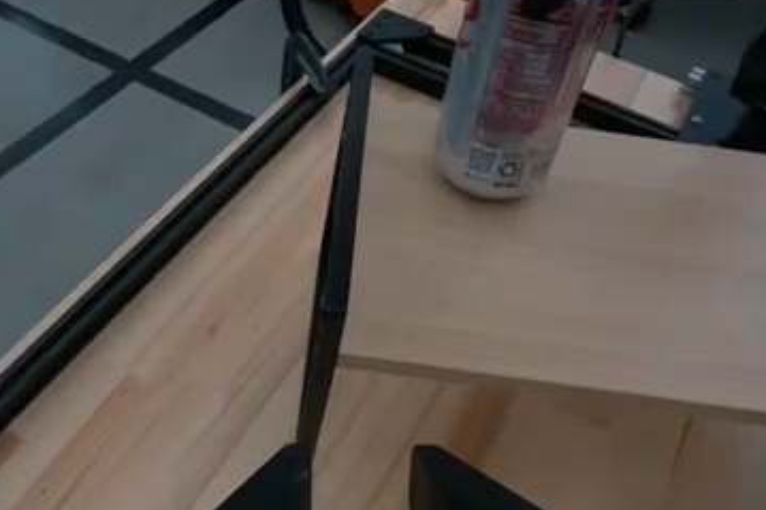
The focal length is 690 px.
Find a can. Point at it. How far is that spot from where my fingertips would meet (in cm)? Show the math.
Where the fingertips would meet: pixel (367, 481), depth ~ 11.0 cm
Can: pixel (523, 56), depth ~ 30.9 cm
Forward = object depth - fingertip depth = 30.9 - 11.0 = 19.9 cm
Right of the fingertips ~ 8.9 cm
Down from the fingertips ~ -15.6 cm
Distance = sqrt(forward**2 + right**2 + down**2) = sqrt(19.9**2 + 8.9**2 + (-15.6)**2) = 26.8 cm
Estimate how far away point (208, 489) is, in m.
0.43
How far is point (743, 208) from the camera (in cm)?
39.9
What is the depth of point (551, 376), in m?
0.32
